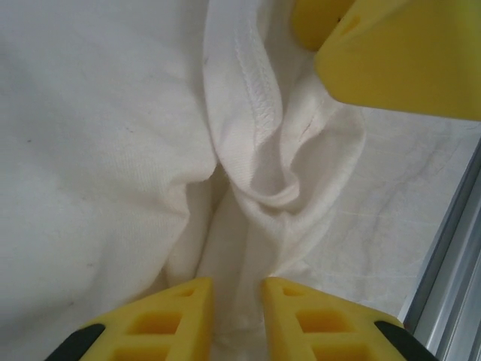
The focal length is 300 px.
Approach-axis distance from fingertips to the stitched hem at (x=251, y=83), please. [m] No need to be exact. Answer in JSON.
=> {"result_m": 0.02}
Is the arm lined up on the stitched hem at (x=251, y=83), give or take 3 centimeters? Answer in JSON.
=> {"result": false}
